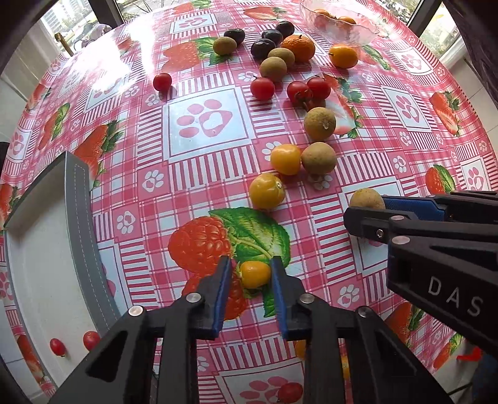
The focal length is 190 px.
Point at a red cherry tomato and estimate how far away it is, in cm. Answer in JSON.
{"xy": [261, 87], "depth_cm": 13.7}
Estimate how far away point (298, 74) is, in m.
0.162
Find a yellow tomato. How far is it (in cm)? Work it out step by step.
Pixel: (267, 192)
Endpoints: (256, 177), (276, 206)
Size in the image = √((276 - 256)² + (206 - 177)²) = 35 px
Real size ≈ 2.2 cm
Depth = focal length · real size / size in the image = 190 · 2.2 / 35 = 11.9 cm
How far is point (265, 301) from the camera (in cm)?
12.3
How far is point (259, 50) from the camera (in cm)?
15.1
